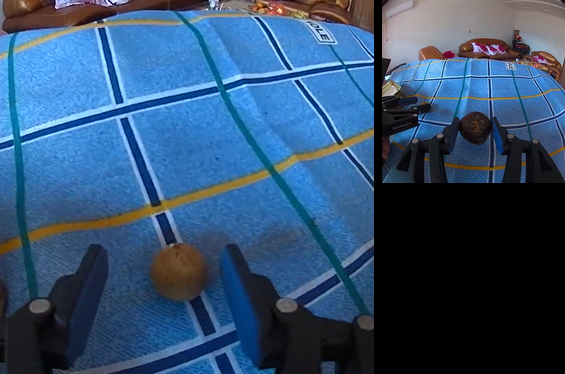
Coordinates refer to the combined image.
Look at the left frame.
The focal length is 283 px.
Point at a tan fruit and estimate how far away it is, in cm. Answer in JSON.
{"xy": [178, 271], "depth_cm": 11.6}
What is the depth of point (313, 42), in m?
0.23
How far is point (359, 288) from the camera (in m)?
0.12
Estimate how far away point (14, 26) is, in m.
1.74
